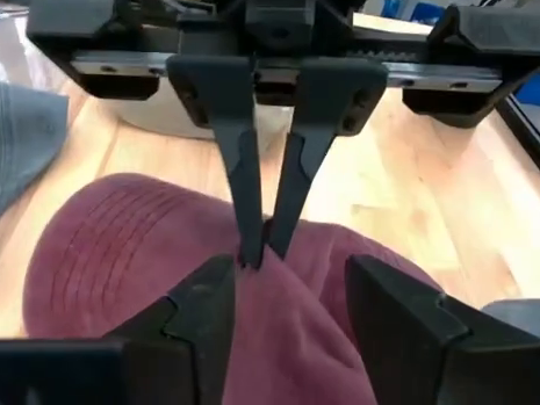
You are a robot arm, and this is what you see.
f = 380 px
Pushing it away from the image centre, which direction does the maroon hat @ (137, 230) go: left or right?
left
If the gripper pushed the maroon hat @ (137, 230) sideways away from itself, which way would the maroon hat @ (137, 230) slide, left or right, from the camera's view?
left
